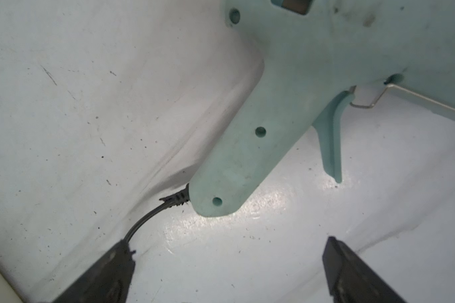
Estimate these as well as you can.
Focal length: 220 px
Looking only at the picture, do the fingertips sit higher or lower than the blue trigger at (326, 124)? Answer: lower
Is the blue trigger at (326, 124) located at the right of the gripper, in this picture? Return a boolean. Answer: true
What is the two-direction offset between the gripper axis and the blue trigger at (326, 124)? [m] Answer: right by 0.049, then up by 0.037
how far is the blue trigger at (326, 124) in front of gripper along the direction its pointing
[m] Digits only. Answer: 0.041
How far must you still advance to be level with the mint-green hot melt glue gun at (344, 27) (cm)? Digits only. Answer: 3.3
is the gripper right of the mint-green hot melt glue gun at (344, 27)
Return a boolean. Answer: false
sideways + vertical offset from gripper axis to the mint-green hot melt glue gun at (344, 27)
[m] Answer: right by 0.044, then up by 0.081
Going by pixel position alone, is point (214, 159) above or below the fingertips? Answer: above
